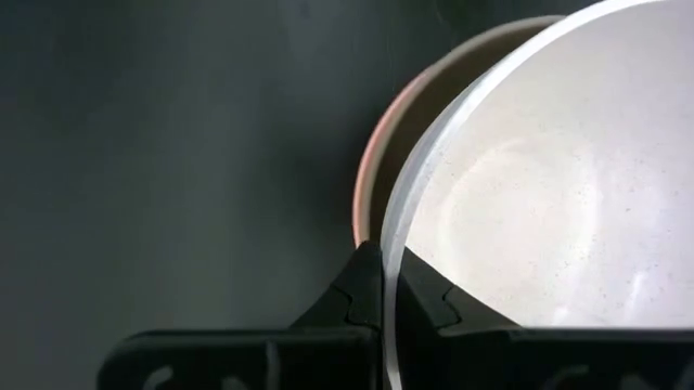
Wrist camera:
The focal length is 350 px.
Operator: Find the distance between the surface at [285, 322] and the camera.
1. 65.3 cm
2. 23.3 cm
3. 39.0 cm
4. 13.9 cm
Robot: 2
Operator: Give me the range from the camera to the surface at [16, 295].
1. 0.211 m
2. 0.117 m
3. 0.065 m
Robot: 1
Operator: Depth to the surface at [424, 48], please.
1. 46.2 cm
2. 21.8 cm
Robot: 2
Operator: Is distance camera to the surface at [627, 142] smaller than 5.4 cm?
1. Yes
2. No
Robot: 2
